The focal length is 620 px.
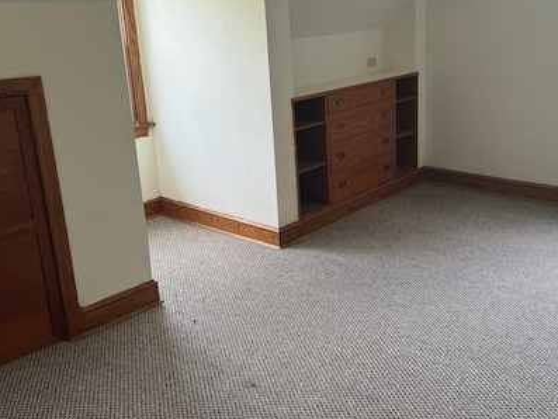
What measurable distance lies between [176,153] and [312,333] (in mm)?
1901

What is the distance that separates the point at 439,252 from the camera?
3558 mm

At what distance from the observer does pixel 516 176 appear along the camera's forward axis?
14.4 ft

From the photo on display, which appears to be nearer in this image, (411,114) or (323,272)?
(323,272)

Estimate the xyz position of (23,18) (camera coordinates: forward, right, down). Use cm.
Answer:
(252, -100, -75)

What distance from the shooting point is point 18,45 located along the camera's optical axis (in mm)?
2533

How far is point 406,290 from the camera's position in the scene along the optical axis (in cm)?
314

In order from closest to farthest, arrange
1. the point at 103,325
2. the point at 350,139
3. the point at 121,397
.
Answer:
the point at 121,397
the point at 103,325
the point at 350,139

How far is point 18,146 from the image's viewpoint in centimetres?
263

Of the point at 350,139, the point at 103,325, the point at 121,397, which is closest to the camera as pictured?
the point at 121,397

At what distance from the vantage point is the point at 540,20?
395 centimetres

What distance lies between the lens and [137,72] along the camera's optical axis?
13.7ft

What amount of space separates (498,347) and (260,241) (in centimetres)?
170

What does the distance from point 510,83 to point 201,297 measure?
260 cm

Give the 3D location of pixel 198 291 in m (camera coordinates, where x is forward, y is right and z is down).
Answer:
(3.31, -0.41, 0.42)

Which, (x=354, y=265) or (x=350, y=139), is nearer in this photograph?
(x=354, y=265)

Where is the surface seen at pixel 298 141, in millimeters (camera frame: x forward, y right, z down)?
(4185, 134, -459)

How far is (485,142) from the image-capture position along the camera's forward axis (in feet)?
14.7

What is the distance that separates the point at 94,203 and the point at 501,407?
1892 millimetres

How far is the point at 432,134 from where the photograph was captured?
4765 mm

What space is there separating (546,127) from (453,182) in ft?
2.75

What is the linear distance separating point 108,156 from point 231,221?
129 cm
